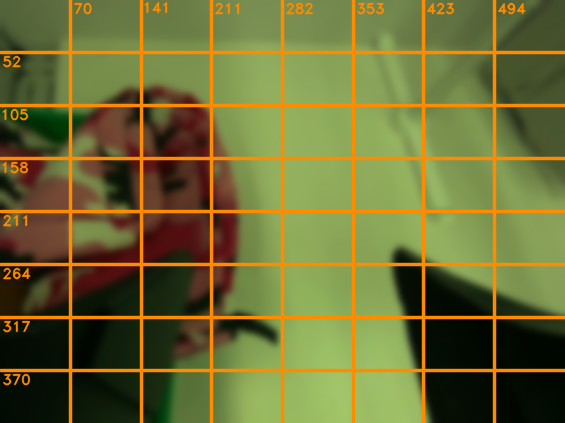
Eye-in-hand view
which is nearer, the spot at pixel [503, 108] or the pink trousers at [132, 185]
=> The pink trousers at [132, 185]
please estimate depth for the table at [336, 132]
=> 0.573 metres
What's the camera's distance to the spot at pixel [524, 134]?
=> 0.635 metres
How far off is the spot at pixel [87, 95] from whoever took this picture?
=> 0.520 metres
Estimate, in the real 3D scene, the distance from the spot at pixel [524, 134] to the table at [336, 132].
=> 0.367 metres
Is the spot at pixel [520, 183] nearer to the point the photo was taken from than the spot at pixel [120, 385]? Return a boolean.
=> False
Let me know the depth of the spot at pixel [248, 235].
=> 0.487 metres
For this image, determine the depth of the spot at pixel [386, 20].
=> 0.609 metres
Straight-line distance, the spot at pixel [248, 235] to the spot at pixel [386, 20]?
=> 0.458 metres
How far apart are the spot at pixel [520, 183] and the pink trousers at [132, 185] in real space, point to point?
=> 0.626 metres
